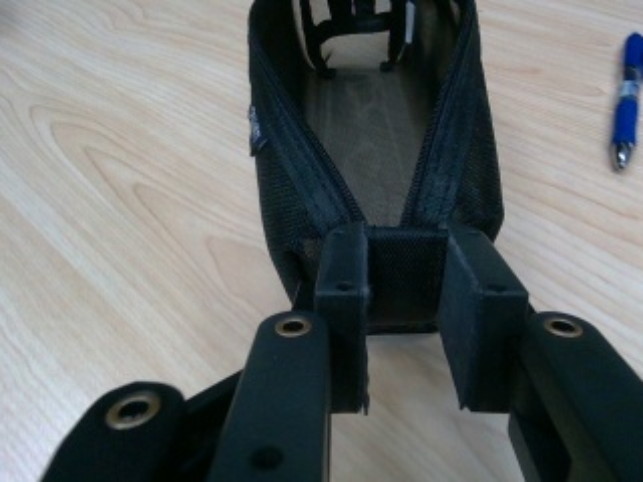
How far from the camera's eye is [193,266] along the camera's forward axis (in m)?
0.194

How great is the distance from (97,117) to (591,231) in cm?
28.0

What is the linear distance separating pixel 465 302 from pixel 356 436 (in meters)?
0.083

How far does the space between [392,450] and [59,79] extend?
0.317m

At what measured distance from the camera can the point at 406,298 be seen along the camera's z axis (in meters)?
0.098

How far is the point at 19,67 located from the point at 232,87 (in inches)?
6.38

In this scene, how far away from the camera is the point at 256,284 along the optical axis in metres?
0.184

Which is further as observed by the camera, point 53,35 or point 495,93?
point 53,35

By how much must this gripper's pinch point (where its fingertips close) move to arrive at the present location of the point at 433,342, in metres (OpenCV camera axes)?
(0.023, 0.031, 0.048)

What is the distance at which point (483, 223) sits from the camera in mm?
117

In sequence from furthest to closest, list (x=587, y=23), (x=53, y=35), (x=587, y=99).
(x=53, y=35), (x=587, y=23), (x=587, y=99)

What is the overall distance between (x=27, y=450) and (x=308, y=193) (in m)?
0.128

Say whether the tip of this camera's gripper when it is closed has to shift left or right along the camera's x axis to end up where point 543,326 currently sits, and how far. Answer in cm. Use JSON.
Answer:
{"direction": "right", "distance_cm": 1.8}

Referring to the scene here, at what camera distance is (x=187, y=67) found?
30.6 cm

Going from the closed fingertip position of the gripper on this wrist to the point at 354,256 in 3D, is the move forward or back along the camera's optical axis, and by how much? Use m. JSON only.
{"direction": "back", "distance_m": 0.025}

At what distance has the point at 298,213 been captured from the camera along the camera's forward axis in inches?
4.56

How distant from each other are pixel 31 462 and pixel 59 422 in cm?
1.3

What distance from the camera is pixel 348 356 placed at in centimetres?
7.7

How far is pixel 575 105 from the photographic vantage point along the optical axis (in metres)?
0.244

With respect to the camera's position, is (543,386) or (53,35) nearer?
(543,386)

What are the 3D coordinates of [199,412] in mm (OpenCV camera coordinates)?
(-18, 26, 68)

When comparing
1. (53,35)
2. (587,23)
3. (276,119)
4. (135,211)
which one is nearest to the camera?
(276,119)

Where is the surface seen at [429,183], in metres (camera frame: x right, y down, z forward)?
(0.027, -0.014, 0.108)

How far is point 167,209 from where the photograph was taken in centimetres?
21.8

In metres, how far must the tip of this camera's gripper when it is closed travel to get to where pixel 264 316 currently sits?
0.078

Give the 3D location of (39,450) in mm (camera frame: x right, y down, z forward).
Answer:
(-91, 68, 150)

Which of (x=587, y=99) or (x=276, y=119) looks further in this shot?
(x=587, y=99)
